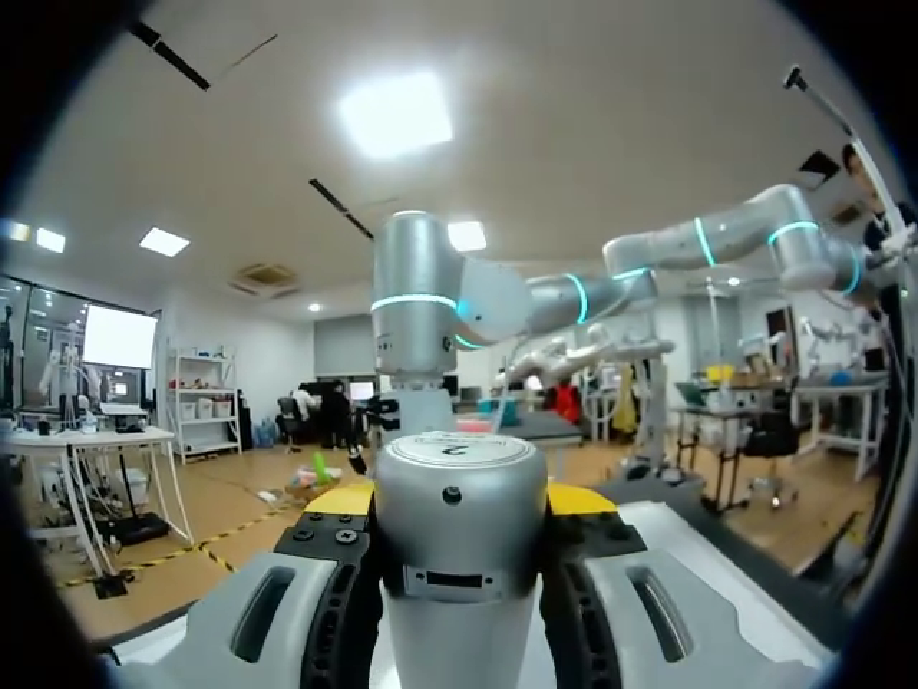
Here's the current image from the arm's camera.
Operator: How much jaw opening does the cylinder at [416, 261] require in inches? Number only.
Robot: 3.7
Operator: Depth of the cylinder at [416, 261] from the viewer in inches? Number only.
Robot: 12.5
